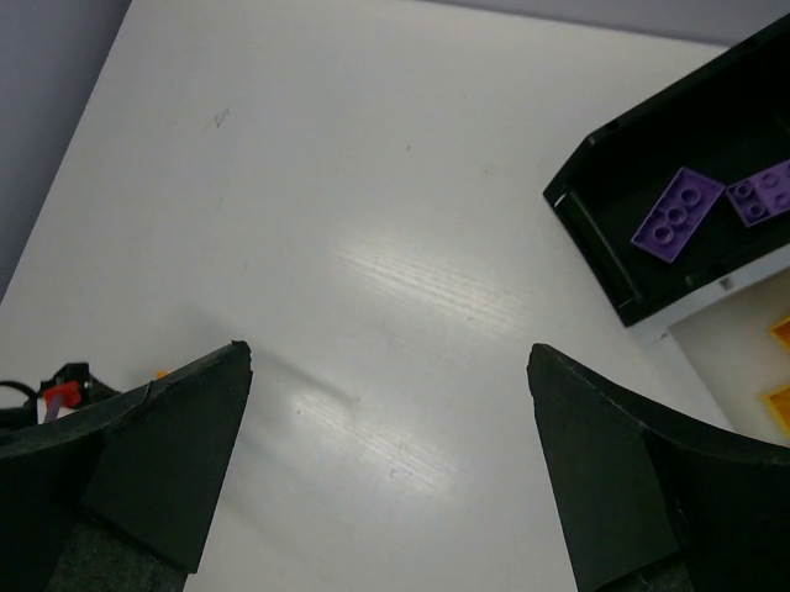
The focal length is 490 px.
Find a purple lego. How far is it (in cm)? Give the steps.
Location: (681, 209)
Opposite edges: (650, 253), (703, 177)
Apparent size = √((703 - 650)² + (253 - 177)²) = 93 px
Real size ≈ 6.4 cm
Depth = focal length × real size / apparent size = 490 × 6.4 / 93 = 33.7 cm
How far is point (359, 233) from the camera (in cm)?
46.1
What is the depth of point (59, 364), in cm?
59.4
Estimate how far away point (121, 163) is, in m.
0.609
